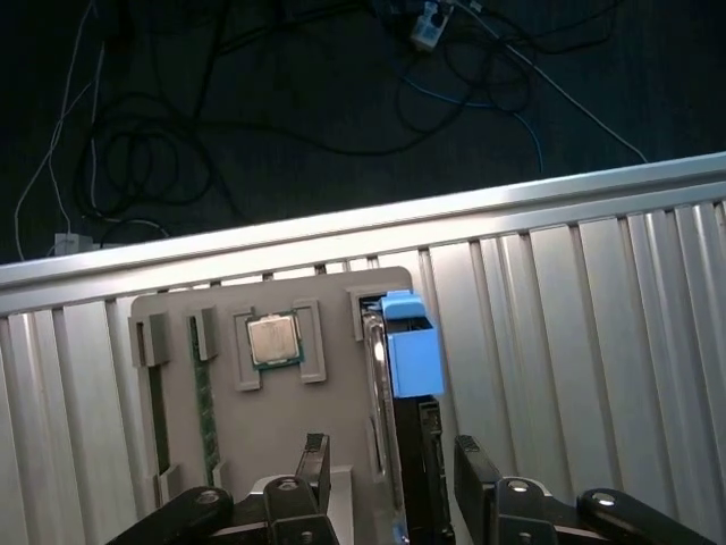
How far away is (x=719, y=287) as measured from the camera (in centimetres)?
34.8

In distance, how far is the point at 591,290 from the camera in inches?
13.56

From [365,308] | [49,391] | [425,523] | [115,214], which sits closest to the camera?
[425,523]

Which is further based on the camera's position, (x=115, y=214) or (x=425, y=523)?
(x=115, y=214)

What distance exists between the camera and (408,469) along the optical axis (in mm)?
184

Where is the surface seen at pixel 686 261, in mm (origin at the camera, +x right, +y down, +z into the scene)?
(254, -13, 348)

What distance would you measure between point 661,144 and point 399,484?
4.512 ft

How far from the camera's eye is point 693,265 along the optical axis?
348mm

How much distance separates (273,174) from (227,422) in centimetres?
93.6

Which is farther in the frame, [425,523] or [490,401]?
[490,401]

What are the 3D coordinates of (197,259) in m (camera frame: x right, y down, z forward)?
(-0.125, -0.014, 0.340)

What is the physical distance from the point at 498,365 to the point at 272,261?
0.188 m

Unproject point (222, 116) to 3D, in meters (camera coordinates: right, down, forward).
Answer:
(-0.367, -0.423, 1.173)

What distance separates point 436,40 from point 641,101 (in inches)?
23.02

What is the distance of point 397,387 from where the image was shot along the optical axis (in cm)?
17.9

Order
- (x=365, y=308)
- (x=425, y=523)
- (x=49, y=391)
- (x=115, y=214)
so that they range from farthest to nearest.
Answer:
(x=115, y=214) > (x=49, y=391) > (x=365, y=308) > (x=425, y=523)

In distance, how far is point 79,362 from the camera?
0.331m

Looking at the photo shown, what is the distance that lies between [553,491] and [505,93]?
1.110 metres

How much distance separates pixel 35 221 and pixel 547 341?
130.3cm

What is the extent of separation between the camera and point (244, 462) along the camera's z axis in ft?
1.065

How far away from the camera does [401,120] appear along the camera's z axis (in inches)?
46.80

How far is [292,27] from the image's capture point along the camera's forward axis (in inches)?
46.57

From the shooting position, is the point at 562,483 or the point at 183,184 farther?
the point at 183,184
